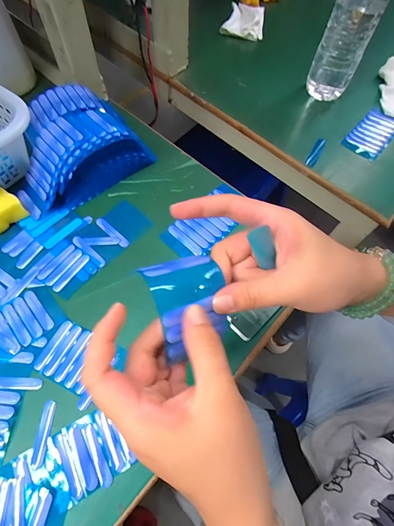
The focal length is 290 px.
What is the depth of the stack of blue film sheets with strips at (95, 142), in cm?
35.8
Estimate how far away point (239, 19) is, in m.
0.541
